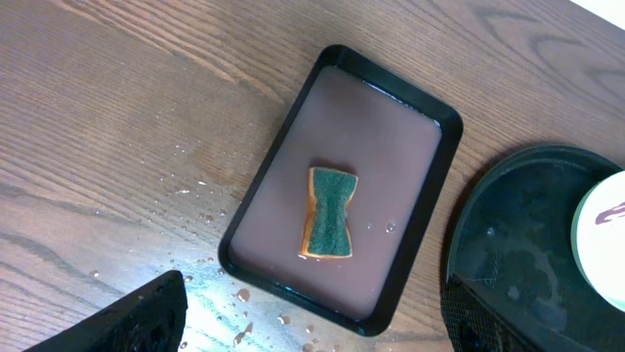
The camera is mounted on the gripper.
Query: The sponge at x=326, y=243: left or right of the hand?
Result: Right
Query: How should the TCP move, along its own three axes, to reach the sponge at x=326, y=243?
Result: 0.5 inches to the right, 5.6 inches down, 7.9 inches forward
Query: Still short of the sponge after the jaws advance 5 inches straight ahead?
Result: Yes
